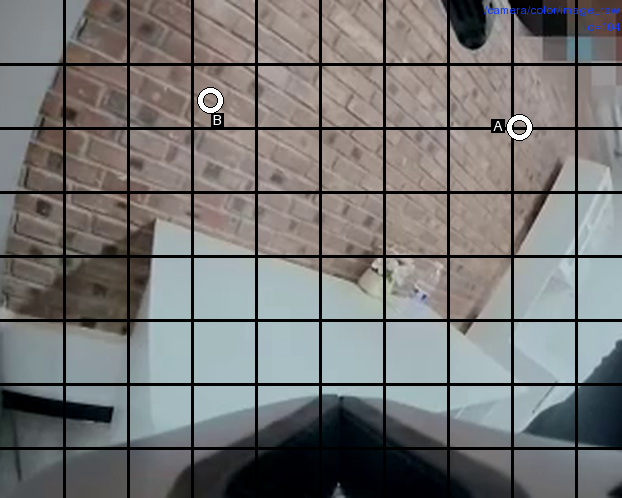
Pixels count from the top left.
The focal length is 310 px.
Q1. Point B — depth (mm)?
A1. Maybe 655 mm.

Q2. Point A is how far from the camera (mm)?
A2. Depth: 1155 mm.

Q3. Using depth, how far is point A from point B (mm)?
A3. 1289 mm or so.

